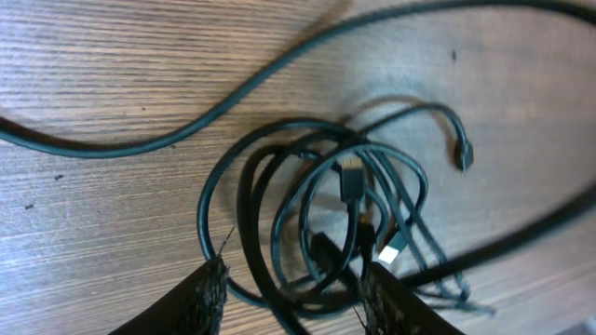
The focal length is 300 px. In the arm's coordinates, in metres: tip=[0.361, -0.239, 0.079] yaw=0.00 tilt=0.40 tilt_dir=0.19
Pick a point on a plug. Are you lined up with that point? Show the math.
Plug: pixel (464, 150)
Going straight down, the gripper lands at: (236, 172)
Error right in the image ~ 0.178 m
Error up in the image ~ -0.007 m (measured in the arm's xy plane; from this camera angle, the point appears above the landing spot)
Image right, in the arm's axes = (cos(yaw), sin(yaw)) = (cos(0.00), sin(0.00)) = (1.000, 0.000)
Image up, in the arm's axes = (-sin(yaw), cos(yaw)) = (0.000, 1.000)
Move = error right * image right + error up * image up = 0.178 * (1.000, 0.000) + (-0.007) * (0.000, 1.000) = (0.178, -0.007) m
New position = tip + move = (0.361, -0.239) + (0.178, -0.007) = (0.539, -0.246) m
Length of the move = sqrt(0.178**2 + (-0.007)**2) = 0.178 m
Lined up (within 0.02 m)? 0.178 >= 0.02, so no
